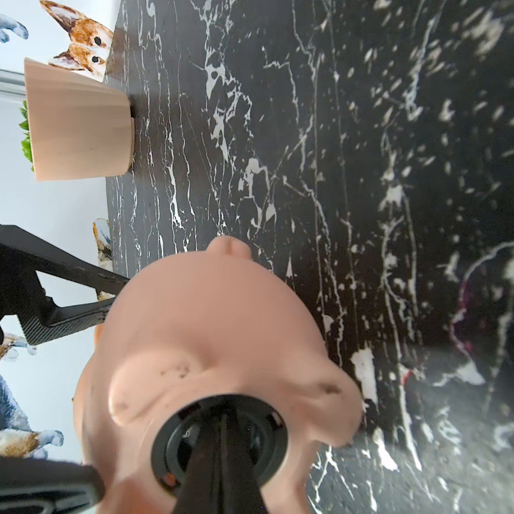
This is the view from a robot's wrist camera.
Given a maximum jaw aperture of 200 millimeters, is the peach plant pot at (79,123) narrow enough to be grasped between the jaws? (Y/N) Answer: Y
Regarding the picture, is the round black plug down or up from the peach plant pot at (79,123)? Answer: down
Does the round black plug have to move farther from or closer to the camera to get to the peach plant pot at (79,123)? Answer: farther
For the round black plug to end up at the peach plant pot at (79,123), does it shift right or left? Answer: left
